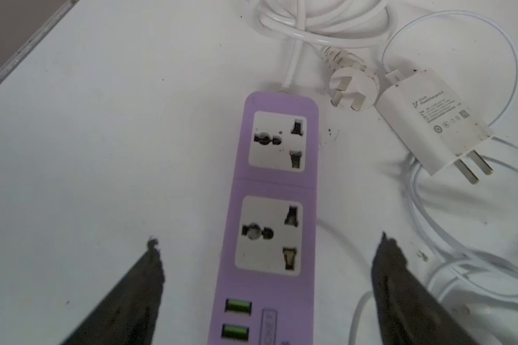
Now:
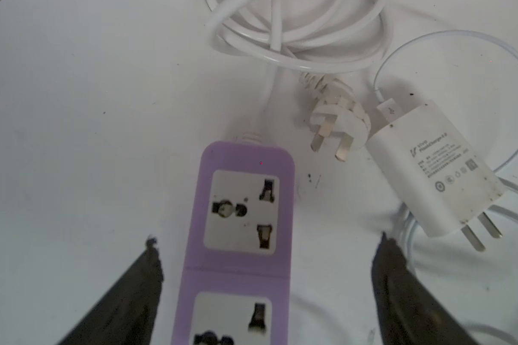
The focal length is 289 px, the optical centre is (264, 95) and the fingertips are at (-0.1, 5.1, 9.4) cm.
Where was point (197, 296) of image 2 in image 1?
[244, 198]
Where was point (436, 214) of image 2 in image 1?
[435, 151]
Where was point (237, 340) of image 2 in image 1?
[276, 232]
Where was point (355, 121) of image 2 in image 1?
[366, 80]
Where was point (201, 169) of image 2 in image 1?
[245, 109]
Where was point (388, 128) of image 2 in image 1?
[394, 87]
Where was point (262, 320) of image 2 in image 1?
[295, 219]
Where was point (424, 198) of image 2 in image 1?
[425, 139]
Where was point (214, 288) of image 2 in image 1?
[257, 194]
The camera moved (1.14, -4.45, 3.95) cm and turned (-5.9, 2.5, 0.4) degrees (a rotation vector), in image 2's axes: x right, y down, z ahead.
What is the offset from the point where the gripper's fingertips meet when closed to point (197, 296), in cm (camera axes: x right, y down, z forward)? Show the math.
Match in image 1: (244, 198)
Lens distortion: small
With the camera's turn undone = (244, 198) rotated by (5.9, -2.5, -0.4) degrees = (233, 166)
Disparity in y = 166 - 296 = -130 px
Pixels from centre = 166 - 95 = 71 px
Depth = (focal length · move down - pixels from centre · move ahead) / disparity = (289 · (-4.45) - 71 · 3.95) / (-130) = (-1286.05 - 280.45) / (-130) = -1566.5 / (-130) = 12.1 cm
Right of the camera ≈ -2.8 cm
Down from the camera ≈ 7.9 cm
Offset = (right, down, depth) - fingertips = (-2.8, 7.9, 12.1) - (-0.1, 5.1, 9.4) = (-2.7, 2.8, 2.7) cm
Would closing now pinch that exact spot? no
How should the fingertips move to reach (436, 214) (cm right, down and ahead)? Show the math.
Match in image 1: (435, 151)
Lens distortion: small
With the camera's turn undone = (435, 151) rotated by (5.9, -2.5, -0.4) degrees = (416, 119)
Disparity in y = 119 - 214 = -95 px
Pixels from centre = 119 - 95 = 24 px
Depth = (focal length · move down - pixels from centre · move ahead) / disparity = (289 · (-4.45) - 24 · 3.95) / (-95) = (-1286.05 - 94.8) / (-95) = -1380.85 / (-95) = 14.5 cm
Right of the camera ≈ 8.7 cm
Down from the camera ≈ 5.6 cm
Offset = (right, down, depth) - fingertips = (8.7, 5.6, 14.5) - (-0.1, 5.1, 9.4) = (8.8, 0.5, 5.1) cm
Would closing now pinch that exact spot? no
